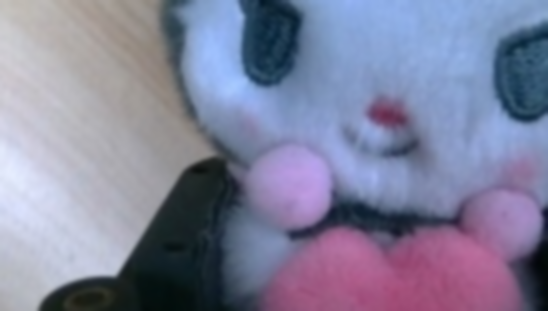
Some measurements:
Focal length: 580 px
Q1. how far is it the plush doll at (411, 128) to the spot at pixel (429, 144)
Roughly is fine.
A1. 3mm

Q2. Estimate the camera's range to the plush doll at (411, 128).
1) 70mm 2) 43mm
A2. 1) 70mm

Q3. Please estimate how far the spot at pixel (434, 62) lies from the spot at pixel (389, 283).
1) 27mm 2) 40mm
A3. 1) 27mm

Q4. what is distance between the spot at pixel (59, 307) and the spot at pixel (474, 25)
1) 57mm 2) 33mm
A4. 1) 57mm

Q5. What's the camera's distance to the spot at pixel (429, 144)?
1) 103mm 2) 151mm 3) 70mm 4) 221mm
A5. 3) 70mm

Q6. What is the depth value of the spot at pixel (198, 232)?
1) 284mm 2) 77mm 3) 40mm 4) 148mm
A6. 2) 77mm

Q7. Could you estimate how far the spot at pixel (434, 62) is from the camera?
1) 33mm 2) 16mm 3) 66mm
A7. 3) 66mm

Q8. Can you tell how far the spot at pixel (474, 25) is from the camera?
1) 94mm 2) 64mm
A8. 2) 64mm

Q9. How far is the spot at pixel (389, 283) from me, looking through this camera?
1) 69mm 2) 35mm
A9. 1) 69mm

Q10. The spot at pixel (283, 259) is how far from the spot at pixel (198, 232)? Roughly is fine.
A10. 12mm

